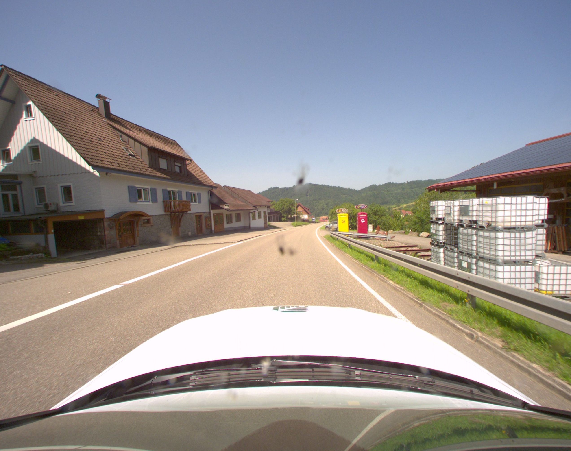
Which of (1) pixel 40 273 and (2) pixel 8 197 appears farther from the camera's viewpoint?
(2) pixel 8 197

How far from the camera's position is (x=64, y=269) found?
8127 mm

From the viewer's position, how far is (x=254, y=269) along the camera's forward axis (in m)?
7.38

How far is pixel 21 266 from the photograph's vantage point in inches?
362

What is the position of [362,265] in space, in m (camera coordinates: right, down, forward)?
(2.62, 1.32, 7.35)

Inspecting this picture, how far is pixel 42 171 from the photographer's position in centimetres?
1523

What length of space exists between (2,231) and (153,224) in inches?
315

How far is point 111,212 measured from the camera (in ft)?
50.2

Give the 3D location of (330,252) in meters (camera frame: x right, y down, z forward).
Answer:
(2.27, 1.37, 11.02)

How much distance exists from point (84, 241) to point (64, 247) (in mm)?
1805

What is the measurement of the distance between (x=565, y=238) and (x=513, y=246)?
427 inches

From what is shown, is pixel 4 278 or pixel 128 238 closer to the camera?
pixel 4 278

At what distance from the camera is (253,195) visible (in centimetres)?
4937

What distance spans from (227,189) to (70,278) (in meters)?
33.8

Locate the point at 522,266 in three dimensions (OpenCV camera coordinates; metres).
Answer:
(8.10, 1.38, 7.40)

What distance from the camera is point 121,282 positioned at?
19.8 feet

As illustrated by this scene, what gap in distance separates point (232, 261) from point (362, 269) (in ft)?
16.4

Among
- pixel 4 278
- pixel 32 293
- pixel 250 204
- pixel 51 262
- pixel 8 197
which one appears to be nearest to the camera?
pixel 32 293

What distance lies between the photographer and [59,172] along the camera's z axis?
590 inches

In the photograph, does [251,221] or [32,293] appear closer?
[32,293]

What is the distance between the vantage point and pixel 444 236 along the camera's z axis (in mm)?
10649

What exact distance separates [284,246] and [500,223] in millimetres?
10234

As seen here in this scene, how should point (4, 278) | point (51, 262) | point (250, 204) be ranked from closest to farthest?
1. point (4, 278)
2. point (51, 262)
3. point (250, 204)
